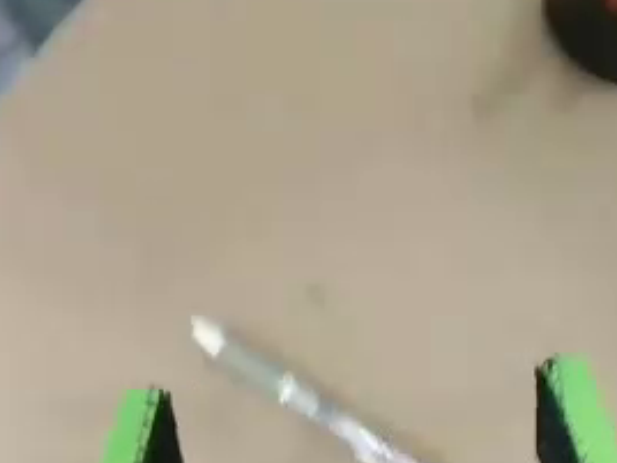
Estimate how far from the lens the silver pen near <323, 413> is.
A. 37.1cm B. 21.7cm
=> A. 37.1cm
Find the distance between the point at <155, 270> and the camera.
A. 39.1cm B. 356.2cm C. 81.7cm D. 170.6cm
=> A. 39.1cm
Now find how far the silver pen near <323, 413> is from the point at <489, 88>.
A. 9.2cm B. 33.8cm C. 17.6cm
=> C. 17.6cm
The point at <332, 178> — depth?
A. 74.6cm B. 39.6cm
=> B. 39.6cm
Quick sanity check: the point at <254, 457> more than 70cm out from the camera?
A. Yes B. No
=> B. No
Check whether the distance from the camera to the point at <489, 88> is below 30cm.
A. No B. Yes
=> A. No
